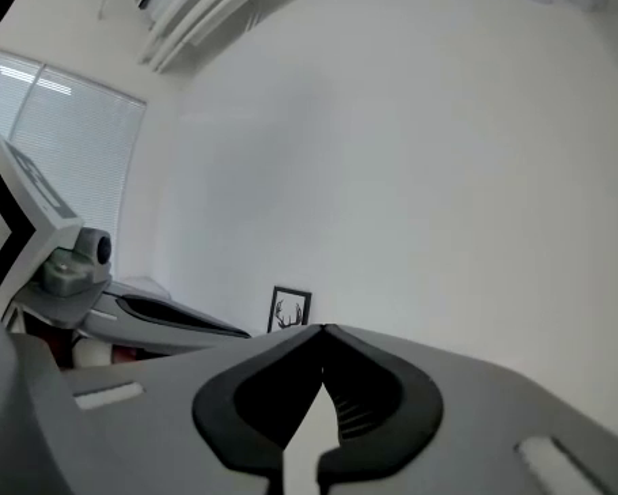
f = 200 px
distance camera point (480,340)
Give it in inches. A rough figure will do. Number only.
16

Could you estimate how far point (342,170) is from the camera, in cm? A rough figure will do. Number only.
63

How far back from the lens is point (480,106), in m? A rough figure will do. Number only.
0.38

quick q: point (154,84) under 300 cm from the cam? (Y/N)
Y

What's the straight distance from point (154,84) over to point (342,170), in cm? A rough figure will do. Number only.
239

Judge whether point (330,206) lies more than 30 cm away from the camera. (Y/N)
Y

